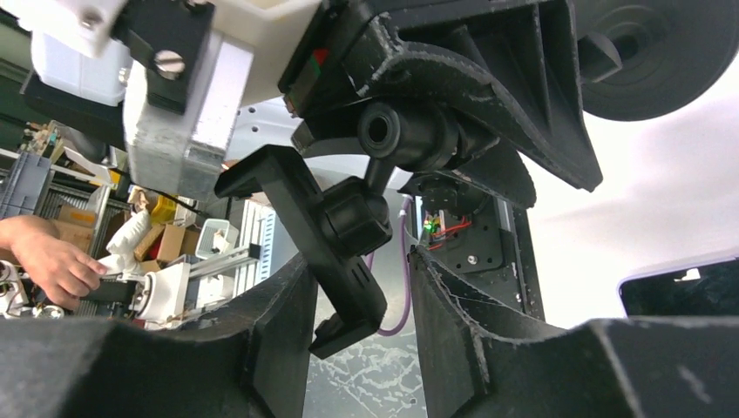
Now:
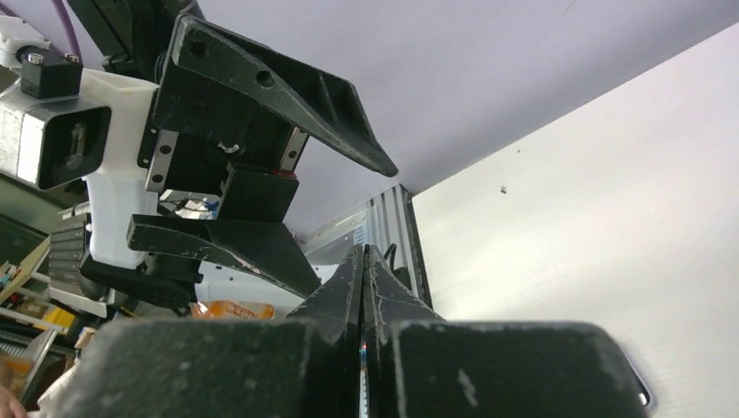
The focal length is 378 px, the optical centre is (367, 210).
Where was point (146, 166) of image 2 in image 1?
moved
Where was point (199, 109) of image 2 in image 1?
moved
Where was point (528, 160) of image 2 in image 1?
out of view
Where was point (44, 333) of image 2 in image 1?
[99, 188]
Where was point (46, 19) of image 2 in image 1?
out of view
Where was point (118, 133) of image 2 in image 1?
moved
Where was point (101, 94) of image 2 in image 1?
moved
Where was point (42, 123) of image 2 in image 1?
moved
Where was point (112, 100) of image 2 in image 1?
moved
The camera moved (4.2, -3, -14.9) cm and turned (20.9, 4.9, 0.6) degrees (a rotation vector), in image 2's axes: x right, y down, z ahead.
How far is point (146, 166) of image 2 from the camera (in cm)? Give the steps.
Match in image 1: it moved, so can't triangulate
Estimated depth ≈ 22.7 cm
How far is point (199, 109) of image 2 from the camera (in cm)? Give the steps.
Match in image 1: it moved, so can't triangulate
Estimated depth ≈ 20.5 cm
